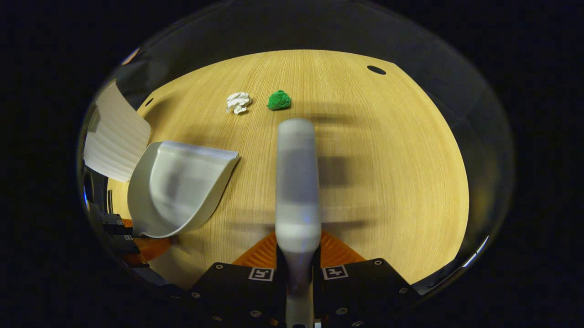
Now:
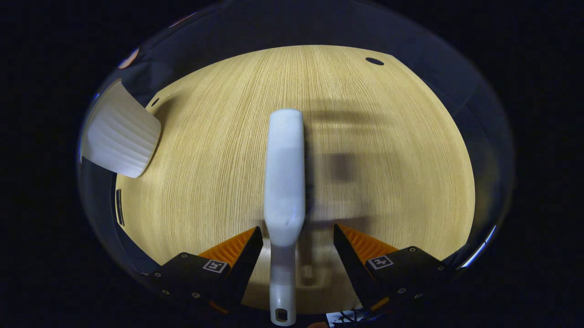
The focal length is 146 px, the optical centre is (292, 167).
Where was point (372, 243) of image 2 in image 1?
on the gripper
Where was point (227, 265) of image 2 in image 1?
on the gripper
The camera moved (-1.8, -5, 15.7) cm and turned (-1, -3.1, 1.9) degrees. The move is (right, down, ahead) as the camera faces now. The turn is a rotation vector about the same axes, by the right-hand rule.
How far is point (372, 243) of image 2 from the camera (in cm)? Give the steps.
In image 1: it moves with the camera, so can't triangulate
Depth by eye ~ 9.6 cm
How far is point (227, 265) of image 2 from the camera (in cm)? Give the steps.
In image 1: it moves with the camera, so can't triangulate
Depth by eye ~ 7.1 cm
